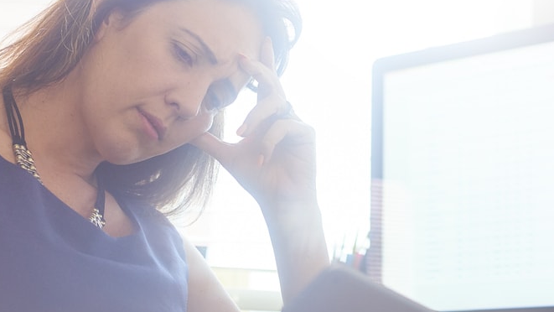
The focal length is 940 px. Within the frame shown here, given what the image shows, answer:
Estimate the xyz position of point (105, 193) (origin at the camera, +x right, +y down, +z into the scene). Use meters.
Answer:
(-0.23, 0.05, 1.28)

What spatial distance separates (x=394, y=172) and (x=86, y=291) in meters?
0.54

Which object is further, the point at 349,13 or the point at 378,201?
the point at 349,13

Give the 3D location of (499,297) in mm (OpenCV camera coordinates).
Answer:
(303, 192, 1275)

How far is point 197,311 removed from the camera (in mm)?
1308

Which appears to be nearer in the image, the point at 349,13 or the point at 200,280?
the point at 200,280

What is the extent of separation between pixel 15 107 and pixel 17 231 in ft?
0.65

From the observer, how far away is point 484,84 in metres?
1.36

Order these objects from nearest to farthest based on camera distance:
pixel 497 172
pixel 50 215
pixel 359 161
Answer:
1. pixel 50 215
2. pixel 497 172
3. pixel 359 161

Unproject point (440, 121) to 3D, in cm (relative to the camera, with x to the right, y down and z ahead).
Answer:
(24, -5, 138)

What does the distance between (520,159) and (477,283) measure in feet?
0.60

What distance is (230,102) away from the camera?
125 cm

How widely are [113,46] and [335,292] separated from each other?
2.03 feet

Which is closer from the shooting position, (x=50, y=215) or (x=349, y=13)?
(x=50, y=215)

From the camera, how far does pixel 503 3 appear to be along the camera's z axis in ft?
6.37

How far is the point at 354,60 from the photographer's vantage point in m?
1.99

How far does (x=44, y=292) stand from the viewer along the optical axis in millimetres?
1029

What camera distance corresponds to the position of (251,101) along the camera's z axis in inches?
77.5

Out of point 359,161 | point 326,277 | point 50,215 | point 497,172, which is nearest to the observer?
point 326,277

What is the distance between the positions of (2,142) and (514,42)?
2.35ft

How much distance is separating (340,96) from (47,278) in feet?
3.39

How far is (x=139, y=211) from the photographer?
1310 millimetres

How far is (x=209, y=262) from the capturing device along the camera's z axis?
197 centimetres
